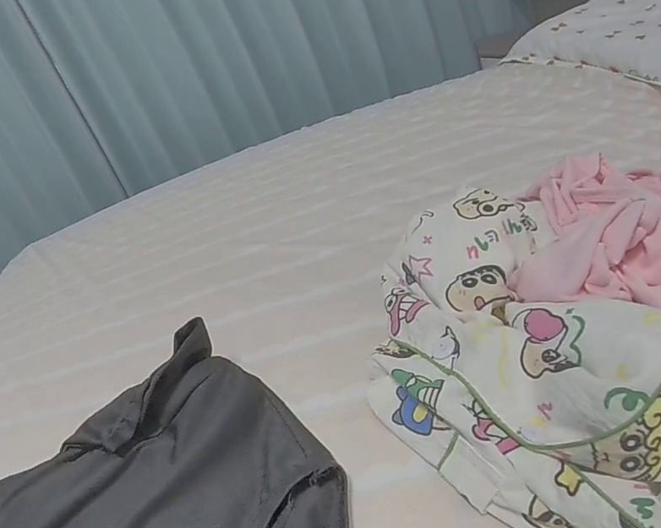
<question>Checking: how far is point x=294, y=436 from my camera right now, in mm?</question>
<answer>Roughly 285 mm.</answer>
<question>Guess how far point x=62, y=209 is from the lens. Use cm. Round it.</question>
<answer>Roughly 151 cm.</answer>
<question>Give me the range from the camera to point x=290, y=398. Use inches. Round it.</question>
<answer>Roughly 13 in.</answer>
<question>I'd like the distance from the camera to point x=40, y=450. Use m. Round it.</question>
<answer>Roughly 0.32 m.</answer>
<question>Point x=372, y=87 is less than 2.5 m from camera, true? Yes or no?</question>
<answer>Yes.</answer>
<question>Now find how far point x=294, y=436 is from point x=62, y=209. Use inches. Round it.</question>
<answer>Roughly 63 in.</answer>
